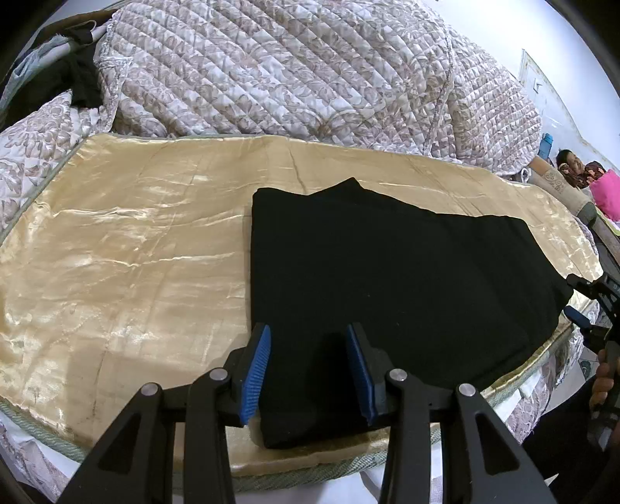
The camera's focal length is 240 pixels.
**Find the distance between the surface at x=324, y=377 and the surface at x=193, y=214.**
0.199 m

**closer to camera: the surface at x=193, y=214 or the surface at x=429, y=274?**
the surface at x=429, y=274

**Could you estimate how far the surface at x=324, y=377 is from the camera?**
0.112 m

**Tell which is farther away: the surface at x=251, y=363 or the surface at x=391, y=334.**
the surface at x=391, y=334

